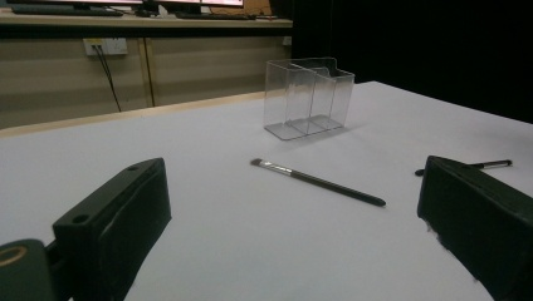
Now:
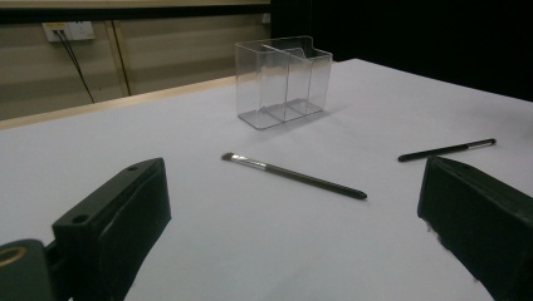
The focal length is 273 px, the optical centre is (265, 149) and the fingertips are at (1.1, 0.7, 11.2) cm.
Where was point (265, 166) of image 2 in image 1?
[291, 172]
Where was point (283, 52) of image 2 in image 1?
[310, 70]
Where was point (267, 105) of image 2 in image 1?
[292, 119]
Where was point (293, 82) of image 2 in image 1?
[317, 99]
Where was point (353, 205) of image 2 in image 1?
[372, 211]
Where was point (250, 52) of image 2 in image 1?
[281, 69]
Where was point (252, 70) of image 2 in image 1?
[280, 87]
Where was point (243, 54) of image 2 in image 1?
[273, 71]
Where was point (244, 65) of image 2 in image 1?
[273, 82]
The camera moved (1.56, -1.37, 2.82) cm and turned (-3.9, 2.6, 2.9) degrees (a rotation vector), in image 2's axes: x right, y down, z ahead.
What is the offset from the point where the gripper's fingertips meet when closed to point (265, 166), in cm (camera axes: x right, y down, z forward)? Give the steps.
Match in image 1: (291, 172)
Lens distortion: small
Corrected for the turn = (291, 172) rotated by (3.9, -2.6, -2.9) degrees = (279, 152)
Shift in x = 279 − 265 = 14 px
Pixels from centre = 279 − 265 = 14 px
Depth = (focal length × move right − pixels from centre × move ahead) ÷ shift = (273 × 1.56 − 14 × 2.82) ÷ 14 = (425.88 − 39.48) ÷ 14 = 386.4 ÷ 14 = 27.6 cm
Right of the camera = (x − centre x) × depth ÷ focal length = (265 − 265) × 27.6 ÷ 273 = 0.0 cm
Down from the camera = (y − centre y) × depth ÷ focal length = (166 − 149) × 27.6 ÷ 273 = 1.7 cm
Offset = (right, down, depth) − fingertips = (0.0, 1.7, 27.6) − (1.1, 0.7, 11.2) = (-1.1, 1.0, 16.4) cm
Between the fingers? no
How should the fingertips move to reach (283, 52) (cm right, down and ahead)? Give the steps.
Match in image 1: (310, 70)
Lens distortion: small
Corrected for the turn = (310, 70) rotated by (3.9, -2.6, -2.9) degrees = (294, 48)
Shift in x = 294 − 283 = 11 px
Pixels from centre = 294 − 265 = 29 px
Depth = (focal length × move right − pixels from centre × move ahead) ÷ shift = (273 × 1.56 − 29 × 2.82) ÷ 11 = (425.88 − 81.78) ÷ 11 = 344.1 ÷ 11 = 31.3 cm
Right of the camera ≈ 2.0 cm
Down from the camera ≈ -11.3 cm
Offset = (right, down, depth) − fingertips = (2.0, -11.3, 31.3) − (1.1, 0.7, 11.2) = (0.9, -12.0, 20.1) cm
Between the fingers? no
